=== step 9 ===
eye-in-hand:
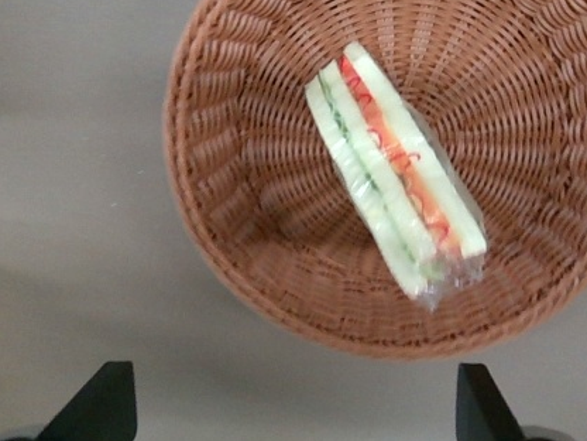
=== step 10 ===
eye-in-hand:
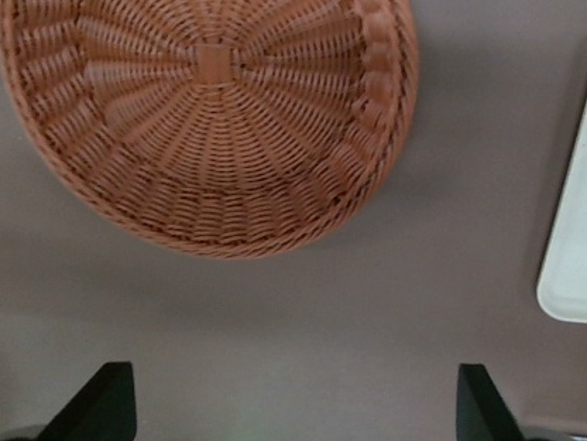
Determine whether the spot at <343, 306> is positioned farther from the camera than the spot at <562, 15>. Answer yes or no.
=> Yes
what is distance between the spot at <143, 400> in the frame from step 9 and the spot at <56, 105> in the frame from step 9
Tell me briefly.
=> Approximately 26.4 centimeters.
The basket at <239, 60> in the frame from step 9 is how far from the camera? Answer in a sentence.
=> It's about 34.8 centimeters away.
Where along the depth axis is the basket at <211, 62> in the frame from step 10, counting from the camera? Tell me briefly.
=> Close to 41.5 centimeters.
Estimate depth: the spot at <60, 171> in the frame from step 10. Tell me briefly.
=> Estimated at 43.4 centimeters.
